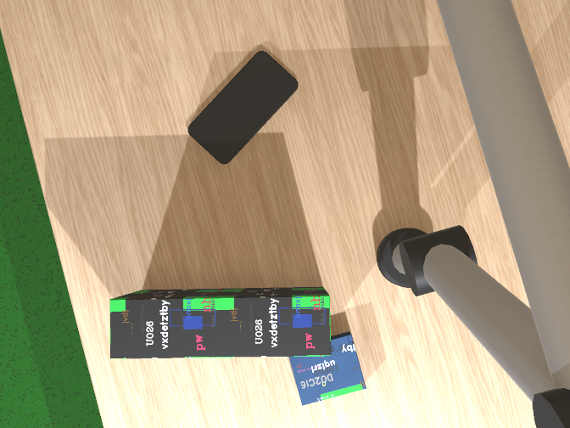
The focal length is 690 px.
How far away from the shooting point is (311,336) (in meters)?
0.70

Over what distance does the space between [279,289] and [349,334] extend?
101 mm

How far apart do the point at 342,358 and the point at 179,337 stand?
0.22 m

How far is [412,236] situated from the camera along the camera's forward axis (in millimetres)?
823

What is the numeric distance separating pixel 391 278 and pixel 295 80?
0.889ft

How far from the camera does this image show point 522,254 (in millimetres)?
377

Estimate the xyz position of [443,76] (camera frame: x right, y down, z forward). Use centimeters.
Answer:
(19.8, -17.1, 86.7)

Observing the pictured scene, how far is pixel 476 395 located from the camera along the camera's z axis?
84.9cm

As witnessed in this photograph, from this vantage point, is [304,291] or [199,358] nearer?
[304,291]

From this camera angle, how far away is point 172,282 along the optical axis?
85.9 cm

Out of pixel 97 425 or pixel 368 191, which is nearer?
pixel 368 191

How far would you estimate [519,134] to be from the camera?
0.39 m

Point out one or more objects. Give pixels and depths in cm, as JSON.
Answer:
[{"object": "phone", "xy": [243, 107], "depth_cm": 86.0}, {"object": "box", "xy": [329, 372], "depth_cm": 82.4}]

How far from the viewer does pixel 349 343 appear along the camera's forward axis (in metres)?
0.82

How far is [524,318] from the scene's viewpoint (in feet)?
1.48

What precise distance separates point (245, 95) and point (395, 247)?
10.37 inches

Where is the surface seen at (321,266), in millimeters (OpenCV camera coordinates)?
(46, 65, 858)
